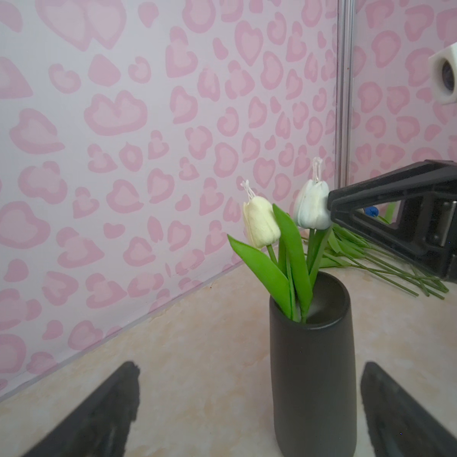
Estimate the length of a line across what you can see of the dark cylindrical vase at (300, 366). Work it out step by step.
Actual span ≈ 7.7 cm
Edge pixels: (270, 368), (355, 364)
Span in pixels = √((355 − 270)² + (368 − 364)²) = 85 px
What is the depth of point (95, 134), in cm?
43.6
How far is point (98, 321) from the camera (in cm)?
51.9
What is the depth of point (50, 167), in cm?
41.2
